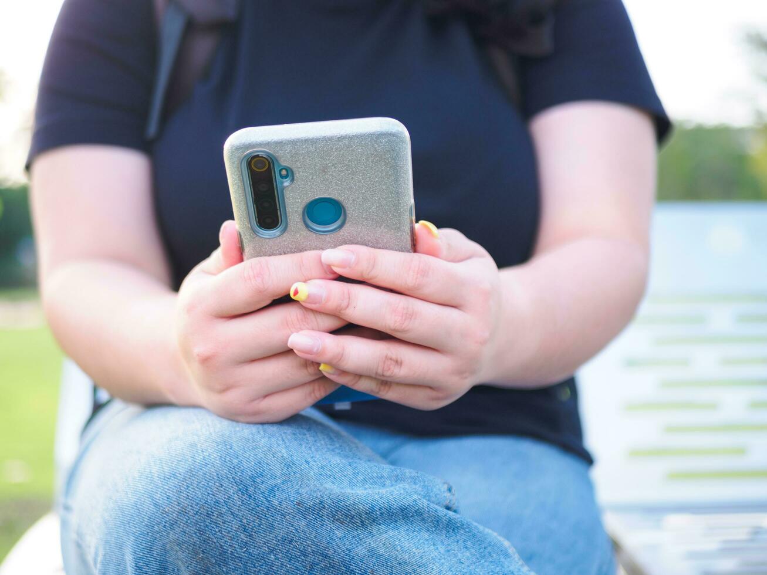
The real-world distance between the smartphone at (323, 189) and the surface at (382, 415) is approximately fifteen centimetres.
The 3D distance between the surface at (93, 240) and the phone camera module at (264, 192) comes to eighteen centimetres.
The smartphone sits forty-five centimetres from the camera.
